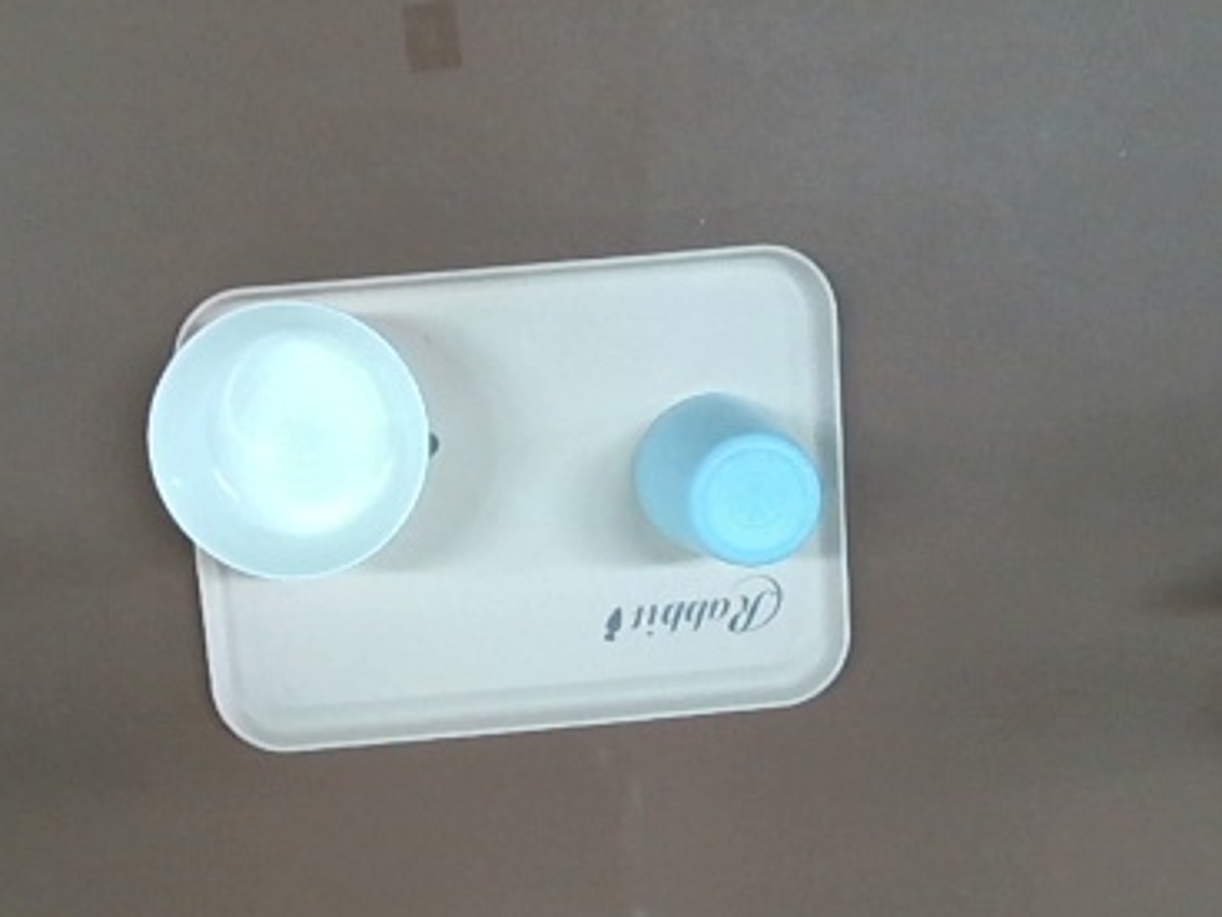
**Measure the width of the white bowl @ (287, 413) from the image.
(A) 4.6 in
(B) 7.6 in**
(A) 4.6 in

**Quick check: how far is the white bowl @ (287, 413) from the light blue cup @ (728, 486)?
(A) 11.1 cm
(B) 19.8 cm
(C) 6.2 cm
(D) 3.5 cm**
(B) 19.8 cm

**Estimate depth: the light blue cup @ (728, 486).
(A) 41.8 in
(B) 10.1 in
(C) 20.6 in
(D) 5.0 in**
(C) 20.6 in

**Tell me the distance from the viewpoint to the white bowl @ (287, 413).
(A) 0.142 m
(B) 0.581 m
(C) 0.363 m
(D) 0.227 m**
(B) 0.581 m

